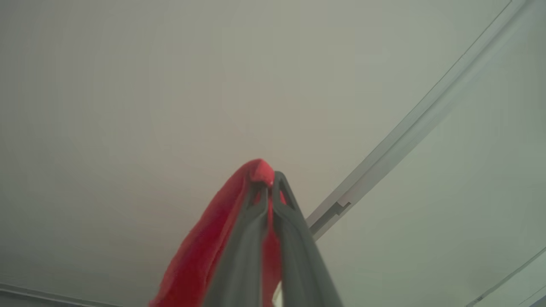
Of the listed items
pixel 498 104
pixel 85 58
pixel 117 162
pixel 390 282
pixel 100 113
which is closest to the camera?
pixel 85 58

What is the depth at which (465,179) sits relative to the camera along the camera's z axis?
462 mm

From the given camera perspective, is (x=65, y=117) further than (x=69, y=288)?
No

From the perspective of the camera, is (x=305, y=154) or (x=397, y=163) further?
(x=397, y=163)

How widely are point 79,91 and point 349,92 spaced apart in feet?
1.01

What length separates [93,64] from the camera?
0.632ft

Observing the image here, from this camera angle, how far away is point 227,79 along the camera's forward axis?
0.23 metres

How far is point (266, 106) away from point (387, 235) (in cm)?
44.2

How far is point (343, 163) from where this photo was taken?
1.146 ft

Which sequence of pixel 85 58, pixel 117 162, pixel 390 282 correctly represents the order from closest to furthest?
pixel 85 58 → pixel 117 162 → pixel 390 282

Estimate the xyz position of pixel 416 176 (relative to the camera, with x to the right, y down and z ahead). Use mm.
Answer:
(288, 26, 417)

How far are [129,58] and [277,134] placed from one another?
7.11 inches

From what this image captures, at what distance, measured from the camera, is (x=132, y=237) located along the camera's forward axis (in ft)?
1.00

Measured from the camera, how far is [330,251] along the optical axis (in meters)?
0.48

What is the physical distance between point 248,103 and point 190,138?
0.273ft

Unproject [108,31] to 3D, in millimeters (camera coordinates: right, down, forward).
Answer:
(-151, -121, 184)

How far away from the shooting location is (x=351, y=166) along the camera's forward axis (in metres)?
0.36

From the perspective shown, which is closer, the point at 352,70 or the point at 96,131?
the point at 96,131

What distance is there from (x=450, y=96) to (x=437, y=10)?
0.484ft

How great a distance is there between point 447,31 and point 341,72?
0.16 meters

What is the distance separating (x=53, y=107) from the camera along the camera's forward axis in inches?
7.88

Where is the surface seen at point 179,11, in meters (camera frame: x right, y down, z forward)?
(-0.088, -0.142, 0.191)

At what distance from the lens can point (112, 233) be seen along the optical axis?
29.4 cm
